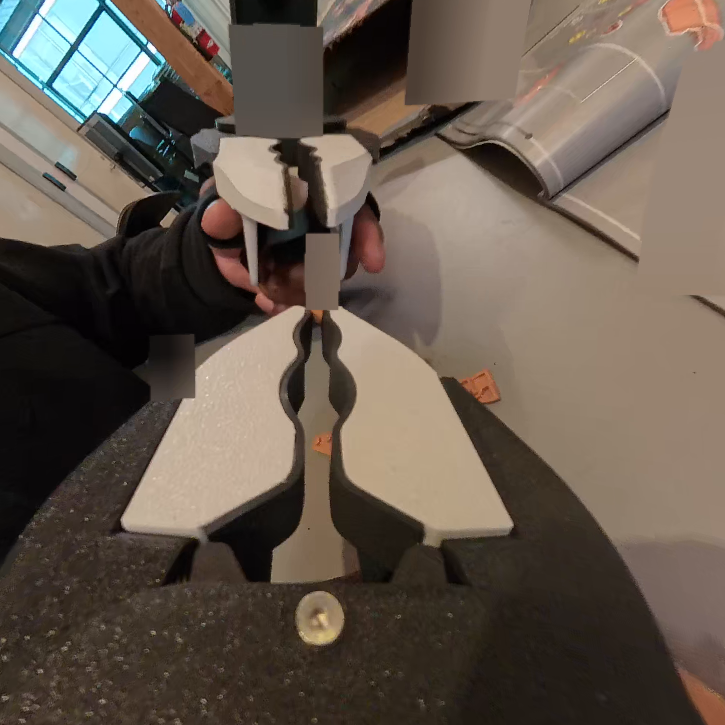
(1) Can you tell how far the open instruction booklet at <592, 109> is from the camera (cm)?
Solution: about 18.8 centimetres
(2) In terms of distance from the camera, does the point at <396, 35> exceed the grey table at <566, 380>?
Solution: yep
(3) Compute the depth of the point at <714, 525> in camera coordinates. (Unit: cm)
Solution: about 12.7 centimetres
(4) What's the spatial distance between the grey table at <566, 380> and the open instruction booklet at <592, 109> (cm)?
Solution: about 12.4 centimetres
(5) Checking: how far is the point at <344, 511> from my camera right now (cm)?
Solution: about 7.4 centimetres
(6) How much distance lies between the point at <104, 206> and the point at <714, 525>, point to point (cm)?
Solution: about 368.9 centimetres
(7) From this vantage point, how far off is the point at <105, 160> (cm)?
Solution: about 335.5 centimetres
